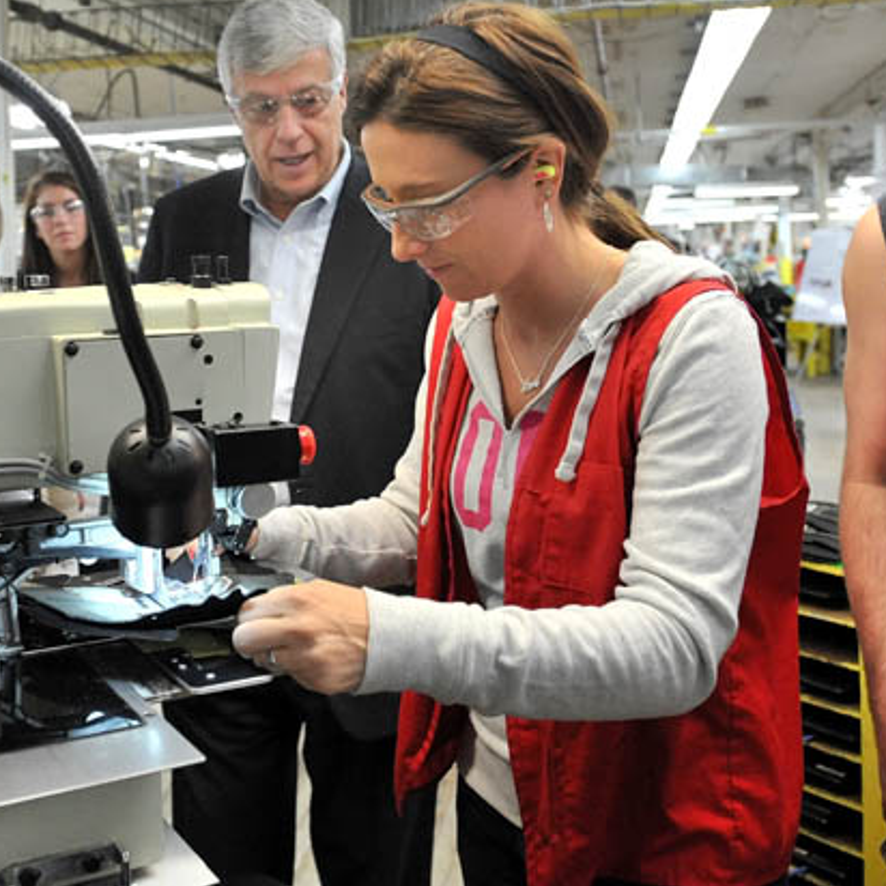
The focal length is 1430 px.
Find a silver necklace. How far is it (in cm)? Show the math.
Location: (555, 345)
Opposite edges: (517, 383), (605, 269)
Apparent span = sqrt((605 - 517)^2 + (383 - 269)^2) = 144 px
Real span: about 13.2 cm
Distance = focal length * real span / apparent span = 1430 * 13.2 / 144 = 131.1 cm
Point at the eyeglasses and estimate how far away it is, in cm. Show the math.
Location: (433, 207)
Opposite edges: (381, 224), (527, 153)
Apparent span = sqrt((527 - 381)^2 + (224 - 153)^2) = 162 px
Real span: about 13.9 cm
Distance = focal length * real span / apparent span = 1430 * 13.9 / 162 = 122.7 cm
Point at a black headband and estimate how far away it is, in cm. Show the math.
Location: (478, 54)
Opposite edges: (431, 24), (538, 99)
Apparent span = sqrt((538 - 431)^2 + (99 - 24)^2) = 131 px
Real span: about 11.2 cm
Distance = focal length * real span / apparent span = 1430 * 11.2 / 131 = 122.3 cm
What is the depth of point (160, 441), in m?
1.002
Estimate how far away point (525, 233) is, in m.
1.230
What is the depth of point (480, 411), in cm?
134.1
